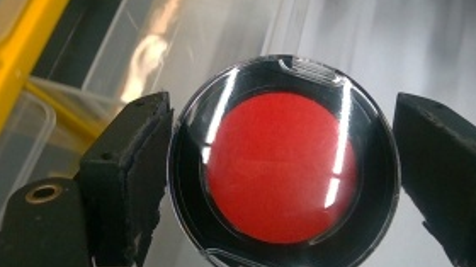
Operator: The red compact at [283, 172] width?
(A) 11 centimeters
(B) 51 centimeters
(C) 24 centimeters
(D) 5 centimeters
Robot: (D)
